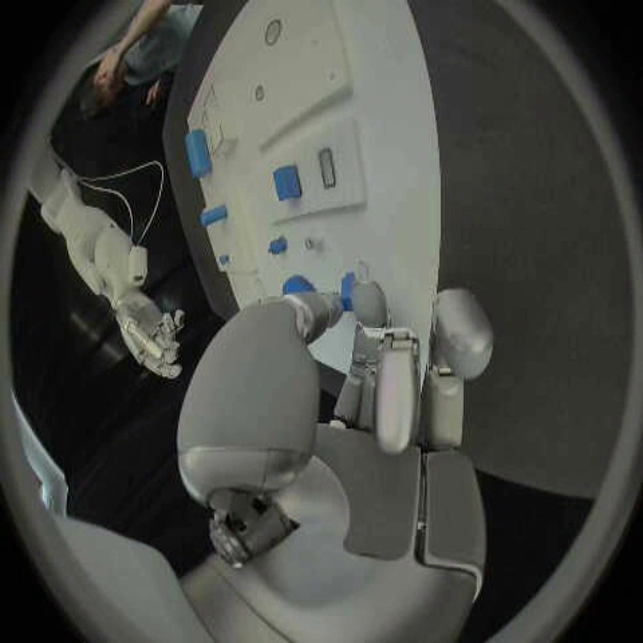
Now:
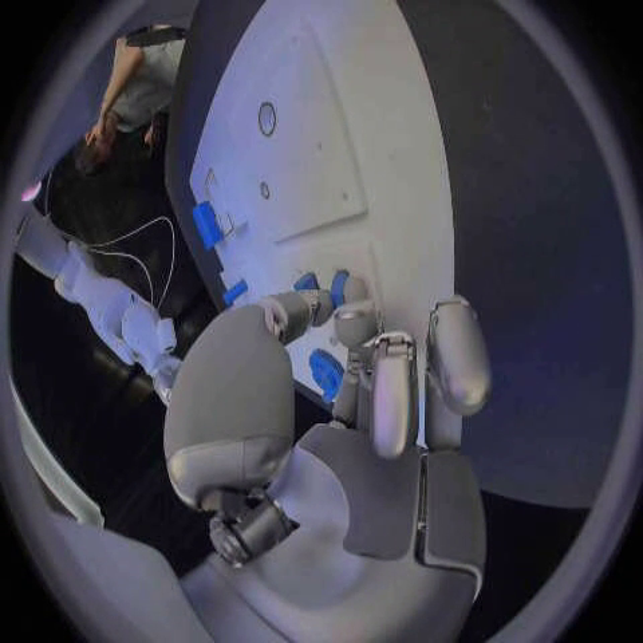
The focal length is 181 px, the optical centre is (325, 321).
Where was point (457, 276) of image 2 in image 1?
[444, 146]
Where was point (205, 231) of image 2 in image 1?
[194, 158]
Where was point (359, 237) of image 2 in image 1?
[344, 119]
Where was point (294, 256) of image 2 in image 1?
[277, 158]
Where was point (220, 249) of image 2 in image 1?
[205, 182]
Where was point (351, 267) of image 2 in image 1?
[333, 146]
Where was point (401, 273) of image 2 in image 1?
[385, 148]
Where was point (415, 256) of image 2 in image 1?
[399, 127]
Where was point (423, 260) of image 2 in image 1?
[408, 130]
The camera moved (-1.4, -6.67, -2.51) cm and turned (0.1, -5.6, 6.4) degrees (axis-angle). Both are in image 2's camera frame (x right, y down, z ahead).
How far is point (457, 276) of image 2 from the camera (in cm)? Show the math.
In image 1: (444, 146)
Lens distortion: too large to triangulate
Depth ≈ 9.1 cm
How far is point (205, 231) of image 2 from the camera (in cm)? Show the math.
In image 1: (194, 158)
Lens distortion: too large to triangulate
Depth ≈ 23.3 cm
